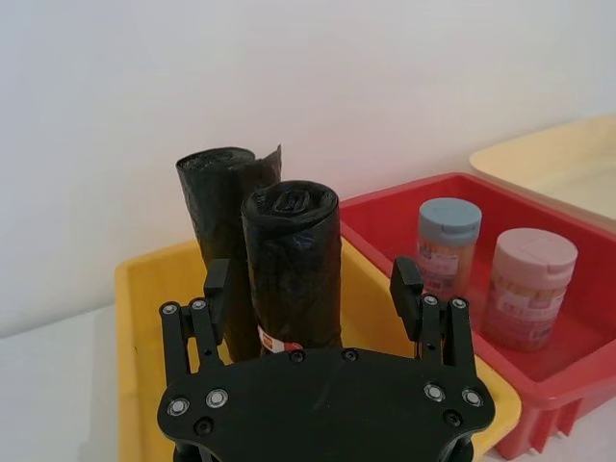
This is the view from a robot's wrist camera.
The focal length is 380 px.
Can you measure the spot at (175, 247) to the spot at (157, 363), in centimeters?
8.8 centimeters or so.
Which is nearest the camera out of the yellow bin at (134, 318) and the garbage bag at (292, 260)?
the garbage bag
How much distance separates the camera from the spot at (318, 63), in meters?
Roughly 0.338 meters from the viewpoint.
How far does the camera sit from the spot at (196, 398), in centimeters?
Roughly 10.5 centimeters.
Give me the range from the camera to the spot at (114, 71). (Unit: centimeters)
Its depth is about 27.3 centimeters.
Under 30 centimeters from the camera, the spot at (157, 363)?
yes
